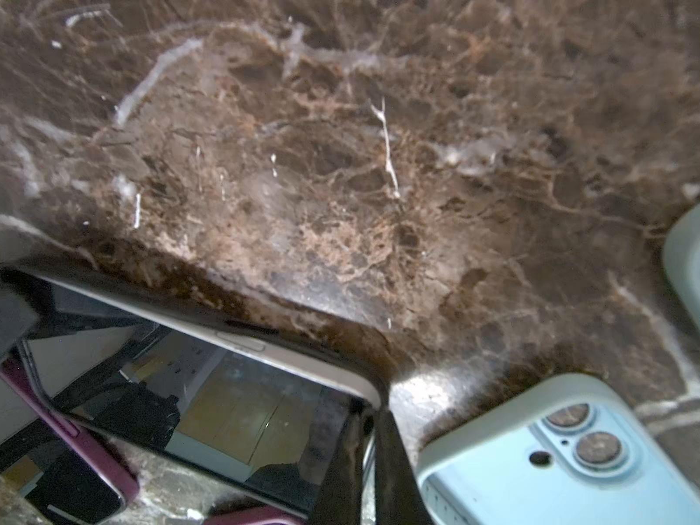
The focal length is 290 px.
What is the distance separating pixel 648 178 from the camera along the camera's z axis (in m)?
0.07

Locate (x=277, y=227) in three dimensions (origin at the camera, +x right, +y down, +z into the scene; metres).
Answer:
(-0.024, -0.011, 0.101)

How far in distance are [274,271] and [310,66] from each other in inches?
2.40

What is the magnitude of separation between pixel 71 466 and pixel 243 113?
18.5 centimetres

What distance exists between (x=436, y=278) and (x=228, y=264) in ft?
0.24

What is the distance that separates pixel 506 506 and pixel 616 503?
0.04 metres

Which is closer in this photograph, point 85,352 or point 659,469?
point 659,469

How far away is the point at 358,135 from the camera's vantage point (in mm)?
86

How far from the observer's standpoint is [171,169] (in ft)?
0.34

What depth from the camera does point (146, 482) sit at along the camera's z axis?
0.16m

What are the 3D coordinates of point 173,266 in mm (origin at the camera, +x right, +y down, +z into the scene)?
(-66, 1, 116)

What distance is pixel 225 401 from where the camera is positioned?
0.12m

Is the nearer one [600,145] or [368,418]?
[600,145]

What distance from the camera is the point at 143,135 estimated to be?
10.3cm

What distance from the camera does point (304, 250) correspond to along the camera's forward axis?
100 mm

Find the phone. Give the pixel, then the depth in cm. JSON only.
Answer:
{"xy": [231, 409], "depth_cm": 11.8}

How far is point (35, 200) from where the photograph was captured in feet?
0.40

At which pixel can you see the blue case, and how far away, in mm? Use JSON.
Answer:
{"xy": [540, 468], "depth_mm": 99}
